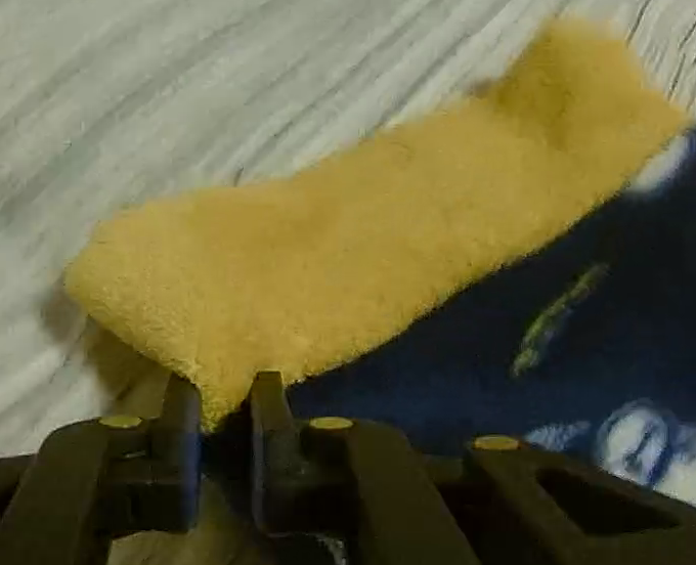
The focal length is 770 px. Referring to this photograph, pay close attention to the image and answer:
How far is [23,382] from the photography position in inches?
7.18

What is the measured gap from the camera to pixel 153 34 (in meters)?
0.23

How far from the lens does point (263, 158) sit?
0.761 ft

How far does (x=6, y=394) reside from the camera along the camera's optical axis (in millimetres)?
180

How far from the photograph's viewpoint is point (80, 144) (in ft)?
0.70

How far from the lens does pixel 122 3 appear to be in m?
0.23

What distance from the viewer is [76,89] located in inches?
8.59

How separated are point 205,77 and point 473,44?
0.350 feet

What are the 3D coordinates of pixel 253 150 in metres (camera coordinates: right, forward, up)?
(-0.029, 0.232, 0.040)

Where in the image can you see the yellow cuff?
(347, 246)

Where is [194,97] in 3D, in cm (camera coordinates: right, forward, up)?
(-4.7, 23.2, 5.8)

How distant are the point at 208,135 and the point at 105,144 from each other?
3.2 centimetres

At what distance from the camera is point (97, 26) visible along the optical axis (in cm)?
22.7
